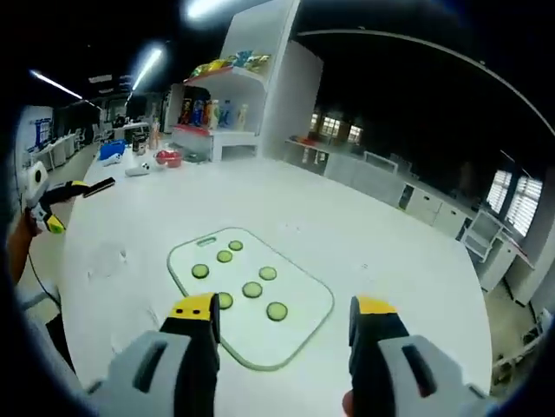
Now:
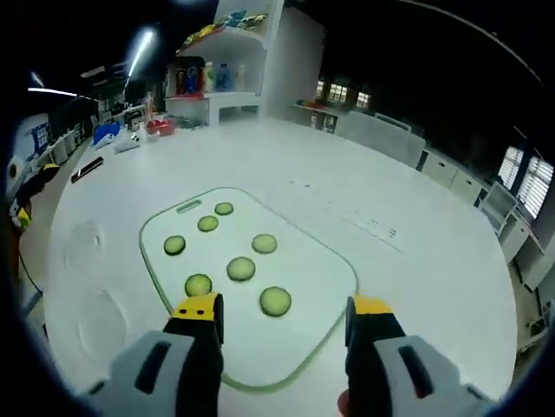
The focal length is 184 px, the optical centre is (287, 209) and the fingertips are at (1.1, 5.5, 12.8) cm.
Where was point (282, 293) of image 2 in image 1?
[281, 306]
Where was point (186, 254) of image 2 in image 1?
[210, 278]
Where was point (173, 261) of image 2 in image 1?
[201, 283]
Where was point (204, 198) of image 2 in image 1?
[218, 236]
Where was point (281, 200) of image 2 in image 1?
[278, 240]
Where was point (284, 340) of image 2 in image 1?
[283, 336]
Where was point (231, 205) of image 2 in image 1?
[241, 243]
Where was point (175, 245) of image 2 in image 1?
[201, 271]
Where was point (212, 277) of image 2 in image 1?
[233, 295]
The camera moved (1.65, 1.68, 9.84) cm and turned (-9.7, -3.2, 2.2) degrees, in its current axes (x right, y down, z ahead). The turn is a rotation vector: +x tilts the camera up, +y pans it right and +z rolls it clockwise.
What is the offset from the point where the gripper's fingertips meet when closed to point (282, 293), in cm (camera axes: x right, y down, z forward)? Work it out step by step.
Same point in image 1: (281, 306)
Lens distortion: too large to triangulate
Depth ≈ 17.7 cm
Right of the camera ≈ -0.5 cm
Down from the camera ≈ 8.7 cm
Offset = (right, down, depth) - fingertips = (-0.5, 8.7, 17.7) - (1.1, 5.5, 12.8) = (-1.6, 3.2, 4.9) cm
Between the fingers? no
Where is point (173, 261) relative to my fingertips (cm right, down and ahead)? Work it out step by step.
Same point in image 1: (201, 283)
Lens distortion: too large to triangulate
Depth ≈ 18.7 cm
Right of the camera ≈ -13.9 cm
Down from the camera ≈ 6.5 cm
Offset = (right, down, depth) - fingertips = (-13.9, 6.5, 18.7) - (1.1, 5.5, 12.8) = (-15.0, 1.0, 5.9) cm
Between the fingers? no
